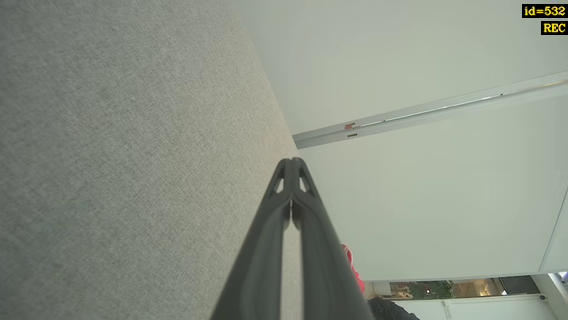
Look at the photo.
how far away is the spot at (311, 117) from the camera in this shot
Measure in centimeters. 78.7
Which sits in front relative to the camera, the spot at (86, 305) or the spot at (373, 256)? spot at (86, 305)
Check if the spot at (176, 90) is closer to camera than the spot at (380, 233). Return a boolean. True
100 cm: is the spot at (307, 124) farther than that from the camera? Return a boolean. False
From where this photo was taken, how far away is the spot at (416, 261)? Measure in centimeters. 103.9
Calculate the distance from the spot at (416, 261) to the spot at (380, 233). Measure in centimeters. 25.1
